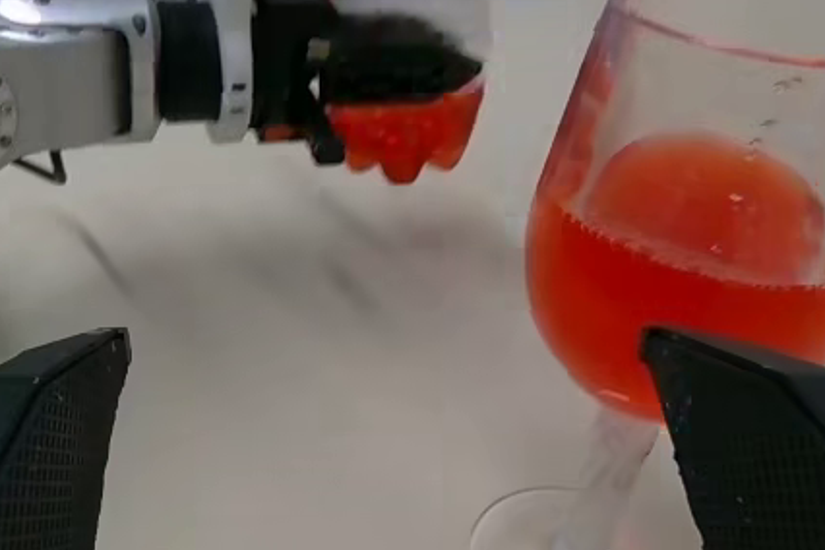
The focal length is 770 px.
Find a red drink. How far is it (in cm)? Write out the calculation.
Position in the image: (678, 299)
Edge pixels: (536, 315), (821, 222)
Size in the image = sqrt((821 - 536)^2 + (315 - 222)^2) = 300 px
Actual size: about 6.1 cm
Distance = focal length * actual size / size in the image = 770 * 6.1 / 300 = 15.7 cm
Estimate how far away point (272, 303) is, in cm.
35.4
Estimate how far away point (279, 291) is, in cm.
36.1
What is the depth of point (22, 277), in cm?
36.7
